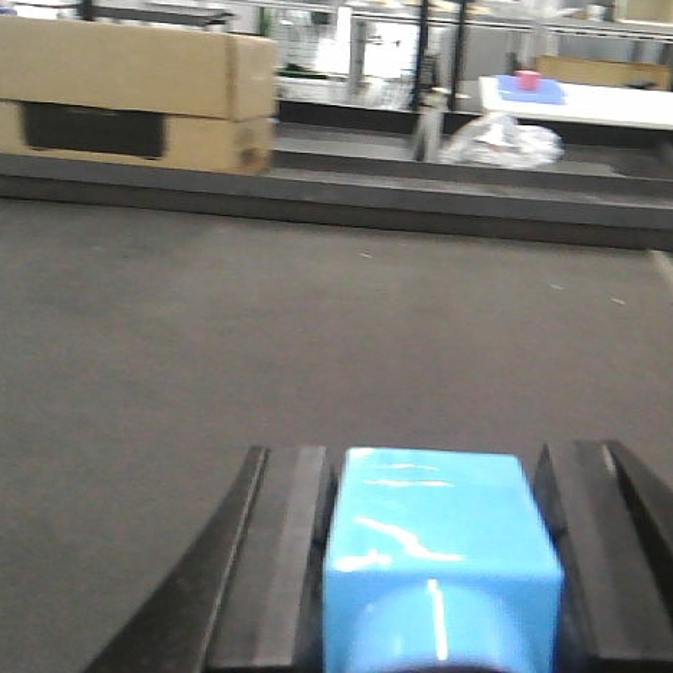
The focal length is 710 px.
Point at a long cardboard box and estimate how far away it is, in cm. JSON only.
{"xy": [114, 74], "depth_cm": 127.8}
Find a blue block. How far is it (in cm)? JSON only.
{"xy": [433, 529], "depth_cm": 9.2}
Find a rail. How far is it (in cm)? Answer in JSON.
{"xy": [476, 205], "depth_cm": 121.9}
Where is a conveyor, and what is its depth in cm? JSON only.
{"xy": [260, 327], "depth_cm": 85.8}
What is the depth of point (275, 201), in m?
1.264
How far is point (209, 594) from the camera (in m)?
0.080
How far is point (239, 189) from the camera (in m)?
1.281
